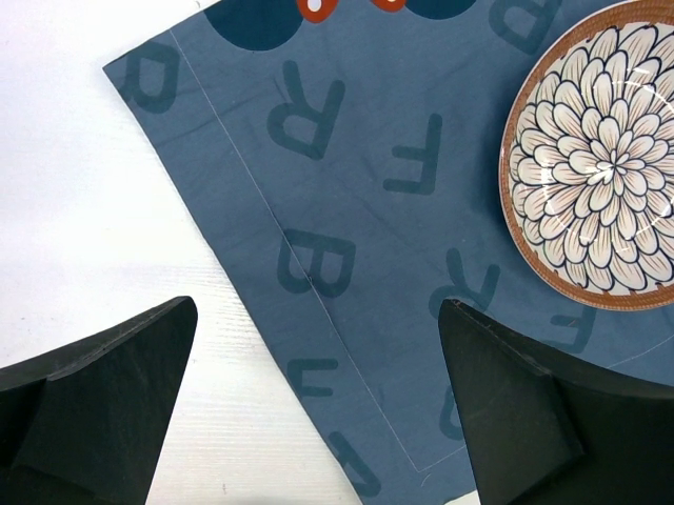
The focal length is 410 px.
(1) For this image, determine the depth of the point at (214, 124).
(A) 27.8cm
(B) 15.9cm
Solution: A
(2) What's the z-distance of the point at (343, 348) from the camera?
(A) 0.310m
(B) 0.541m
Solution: A
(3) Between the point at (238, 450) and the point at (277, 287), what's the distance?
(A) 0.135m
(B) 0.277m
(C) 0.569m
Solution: A
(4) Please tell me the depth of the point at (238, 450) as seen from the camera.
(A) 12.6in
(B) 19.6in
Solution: A
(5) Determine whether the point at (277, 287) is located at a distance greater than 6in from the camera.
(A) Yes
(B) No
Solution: A
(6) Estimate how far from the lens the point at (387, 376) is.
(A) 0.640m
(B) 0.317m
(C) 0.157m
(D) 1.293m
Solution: B
